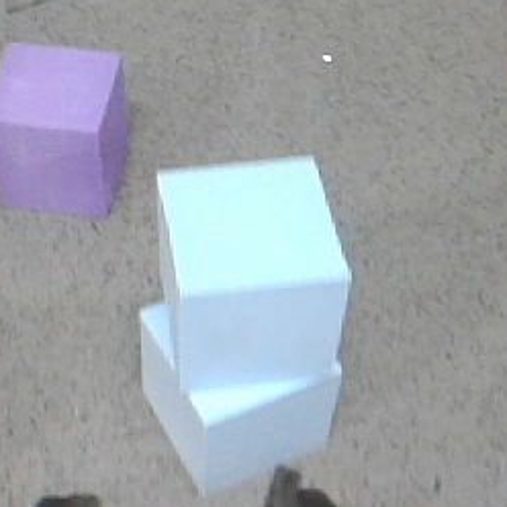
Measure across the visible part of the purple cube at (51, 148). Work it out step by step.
Real size ≈ 8.0 cm
Endpoints: (45, 209), (62, 48)
Apparent size = √((62 − 45)² + (209 − 48)²) = 162 px
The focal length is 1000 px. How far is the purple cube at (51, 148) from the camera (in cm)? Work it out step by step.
Distance = focal length × real size / apparent size = 1000 × 8.0 / 162 = 49.4 cm
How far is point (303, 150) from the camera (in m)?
0.55
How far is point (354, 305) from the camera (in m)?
0.48
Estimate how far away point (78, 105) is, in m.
0.48
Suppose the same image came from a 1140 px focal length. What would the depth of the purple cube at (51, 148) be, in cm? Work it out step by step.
Distance = focal length × real size / apparent size = 1140 × 8.0 / 162 = 56.3 cm
